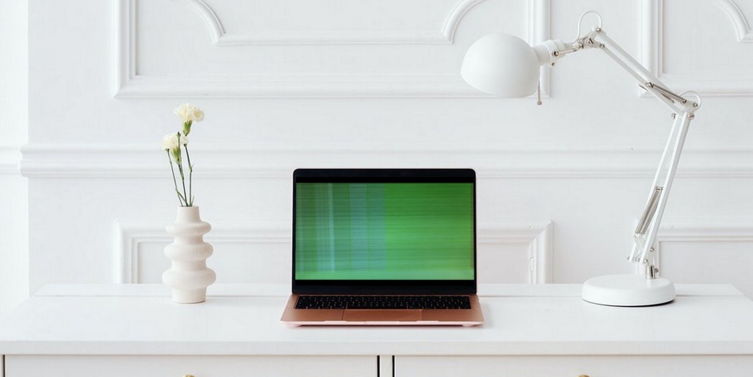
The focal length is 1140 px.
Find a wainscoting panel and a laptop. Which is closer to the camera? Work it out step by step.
Wainscoting panel: pixel (276, 252), depth ≈ 214.7 cm
Laptop: pixel (383, 247), depth ≈ 190.4 cm
Comparison: 190.4 < 214.7
Closer to the camera: laptop
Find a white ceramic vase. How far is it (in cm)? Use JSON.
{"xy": [188, 257], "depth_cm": 187.8}
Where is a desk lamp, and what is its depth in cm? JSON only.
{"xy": [521, 81], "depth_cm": 178.3}
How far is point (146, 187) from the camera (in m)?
2.135
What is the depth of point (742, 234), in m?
2.115
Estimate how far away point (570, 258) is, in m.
2.139
